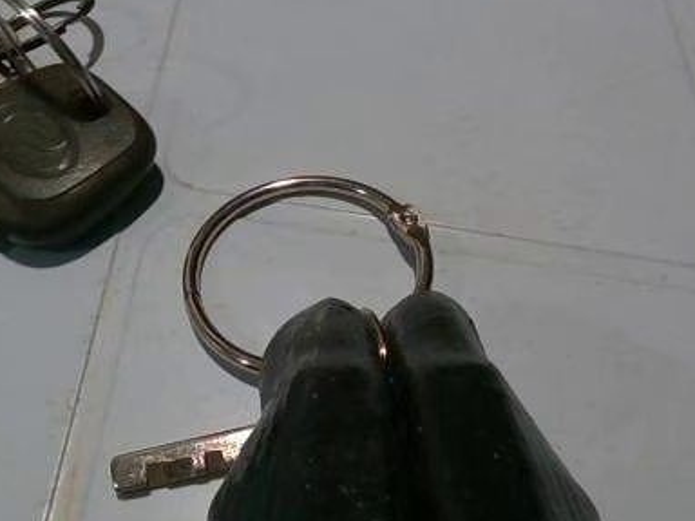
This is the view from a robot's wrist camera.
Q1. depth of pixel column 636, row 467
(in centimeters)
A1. 10.7 cm

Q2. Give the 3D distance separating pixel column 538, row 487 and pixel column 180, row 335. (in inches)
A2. 2.7 in

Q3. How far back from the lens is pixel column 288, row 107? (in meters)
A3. 0.148 m

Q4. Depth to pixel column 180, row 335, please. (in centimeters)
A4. 11.7 cm

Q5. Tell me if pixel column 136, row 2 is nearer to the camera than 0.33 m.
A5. yep

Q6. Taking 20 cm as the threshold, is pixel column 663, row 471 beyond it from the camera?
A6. nope

